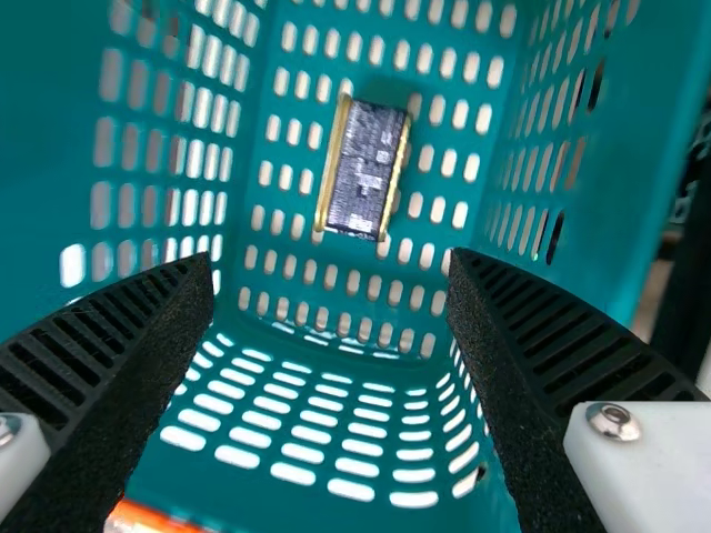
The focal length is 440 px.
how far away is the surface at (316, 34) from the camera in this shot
The camera is 34.7 cm from the surface at (316, 34).
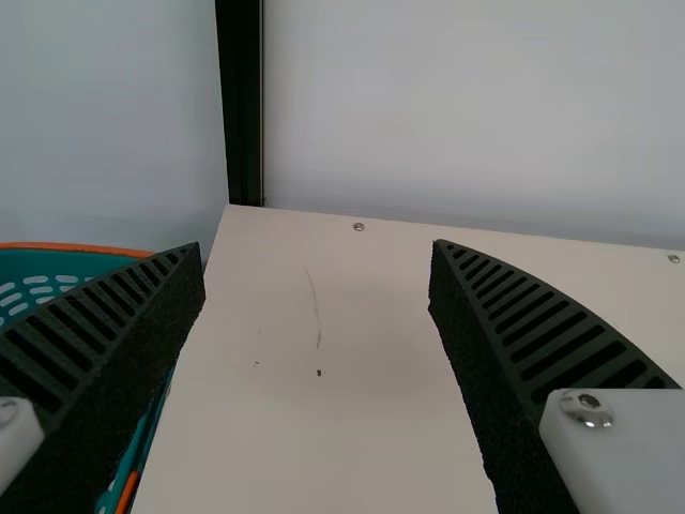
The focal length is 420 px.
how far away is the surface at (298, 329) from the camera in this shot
The camera is 43.1 cm from the surface at (298, 329).
